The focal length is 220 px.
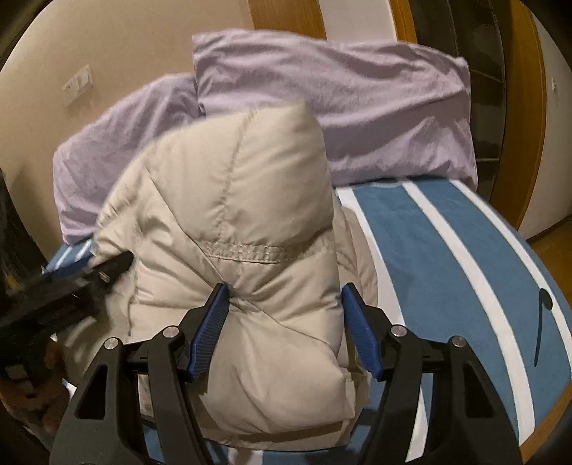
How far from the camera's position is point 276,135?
4.09 inches

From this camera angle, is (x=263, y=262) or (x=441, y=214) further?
(x=441, y=214)

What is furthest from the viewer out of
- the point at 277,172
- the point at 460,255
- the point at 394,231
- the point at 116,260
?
the point at 394,231

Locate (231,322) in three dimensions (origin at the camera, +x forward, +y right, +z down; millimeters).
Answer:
(101, -27, 45)

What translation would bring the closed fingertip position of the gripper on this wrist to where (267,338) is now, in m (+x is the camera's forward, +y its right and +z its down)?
(-0.039, -0.009, 0.011)

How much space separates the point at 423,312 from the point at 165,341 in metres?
0.218

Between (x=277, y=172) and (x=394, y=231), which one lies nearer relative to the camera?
(x=277, y=172)

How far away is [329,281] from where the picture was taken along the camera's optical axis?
0.330 ft

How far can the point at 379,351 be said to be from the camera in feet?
0.209

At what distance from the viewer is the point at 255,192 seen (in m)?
0.102

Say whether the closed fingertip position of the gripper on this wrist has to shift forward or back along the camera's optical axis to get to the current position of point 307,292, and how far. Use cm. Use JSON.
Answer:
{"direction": "back", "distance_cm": 3.2}

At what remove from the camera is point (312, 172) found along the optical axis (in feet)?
0.350

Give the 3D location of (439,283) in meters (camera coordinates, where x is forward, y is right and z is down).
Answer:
(0.198, 0.173, 0.057)

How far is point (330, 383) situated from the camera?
0.069 m

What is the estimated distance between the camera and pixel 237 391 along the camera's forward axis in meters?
0.072

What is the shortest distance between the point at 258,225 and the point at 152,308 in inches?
3.17

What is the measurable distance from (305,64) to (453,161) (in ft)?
1.167

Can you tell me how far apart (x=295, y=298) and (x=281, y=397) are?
0.149ft

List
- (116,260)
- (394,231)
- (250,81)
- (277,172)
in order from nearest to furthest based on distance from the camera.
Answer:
(277,172) → (116,260) → (394,231) → (250,81)

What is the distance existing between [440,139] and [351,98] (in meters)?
0.219

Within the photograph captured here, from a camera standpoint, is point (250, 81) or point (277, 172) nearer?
point (277, 172)

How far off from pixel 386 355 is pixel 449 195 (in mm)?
391

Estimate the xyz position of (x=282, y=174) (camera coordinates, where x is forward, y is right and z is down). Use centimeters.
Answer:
(10.1, -0.1, -2.7)

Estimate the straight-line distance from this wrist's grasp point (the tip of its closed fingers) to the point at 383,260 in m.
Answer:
0.162

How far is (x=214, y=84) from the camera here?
348mm

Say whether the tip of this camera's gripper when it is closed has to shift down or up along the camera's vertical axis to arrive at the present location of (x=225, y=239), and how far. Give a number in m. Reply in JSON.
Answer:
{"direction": "up", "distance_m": 0.033}

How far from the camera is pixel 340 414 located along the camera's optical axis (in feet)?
0.213
